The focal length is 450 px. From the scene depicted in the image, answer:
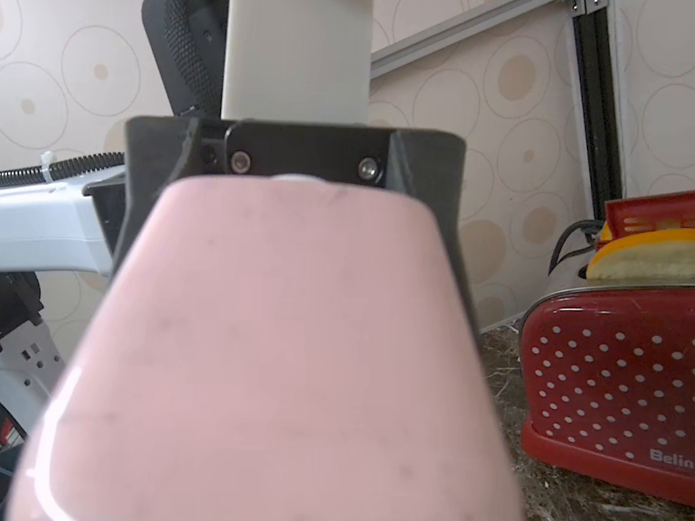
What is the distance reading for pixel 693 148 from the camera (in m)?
0.675

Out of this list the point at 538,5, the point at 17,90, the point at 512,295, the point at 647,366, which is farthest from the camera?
the point at 512,295

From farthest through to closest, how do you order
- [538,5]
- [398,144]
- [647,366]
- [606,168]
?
[606,168] → [538,5] → [647,366] → [398,144]

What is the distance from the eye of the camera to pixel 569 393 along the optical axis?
453mm

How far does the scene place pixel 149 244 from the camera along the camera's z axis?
6.7cm

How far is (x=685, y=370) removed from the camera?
0.388m

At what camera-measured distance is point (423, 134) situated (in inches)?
5.64

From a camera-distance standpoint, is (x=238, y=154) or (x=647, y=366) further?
(x=647, y=366)

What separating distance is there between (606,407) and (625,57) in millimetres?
502

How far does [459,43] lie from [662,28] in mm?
238

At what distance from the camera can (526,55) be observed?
0.746 m

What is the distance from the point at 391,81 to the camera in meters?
0.707

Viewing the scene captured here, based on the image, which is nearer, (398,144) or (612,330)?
(398,144)

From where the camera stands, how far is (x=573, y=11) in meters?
0.736

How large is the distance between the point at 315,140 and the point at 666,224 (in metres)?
0.387

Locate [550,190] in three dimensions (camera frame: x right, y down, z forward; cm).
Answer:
(32.2, -10.0, 81.7)

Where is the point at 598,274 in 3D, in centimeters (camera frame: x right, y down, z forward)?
(21.3, 1.5, 43.3)

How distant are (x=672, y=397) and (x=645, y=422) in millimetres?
35

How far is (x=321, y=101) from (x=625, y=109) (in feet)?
2.411

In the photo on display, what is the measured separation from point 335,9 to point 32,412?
40.2cm

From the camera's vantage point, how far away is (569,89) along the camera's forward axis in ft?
2.552

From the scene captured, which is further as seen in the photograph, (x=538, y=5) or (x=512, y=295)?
(x=512, y=295)

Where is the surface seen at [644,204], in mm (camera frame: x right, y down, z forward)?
(244, -40, 430)
